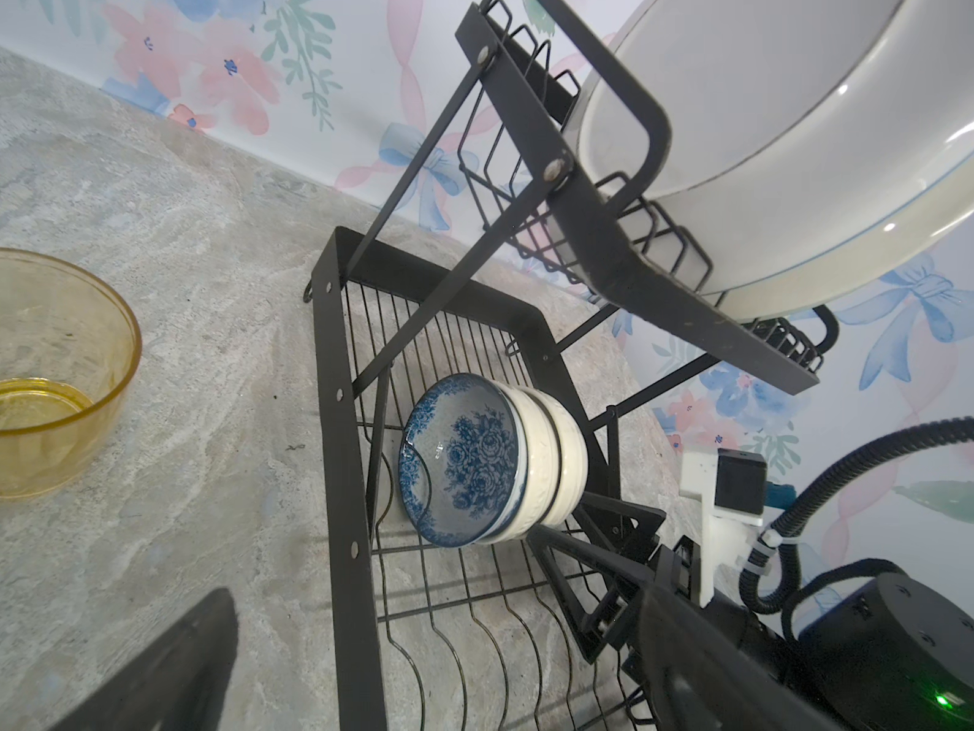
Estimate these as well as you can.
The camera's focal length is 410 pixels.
Is it a move to the right to line the TCP up with the dish rack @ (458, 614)?
(A) Yes (B) No
Answer:
A
Report fingertip-to-blue-and-white patterned bowl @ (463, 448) range.
(A) 74.4cm (B) 23.0cm (C) 34.1cm (D) 50.3cm
Answer:
B
Give the depth of the dish rack relative to the camera.
(A) 31.3cm (B) 49.8cm
Answer:
A
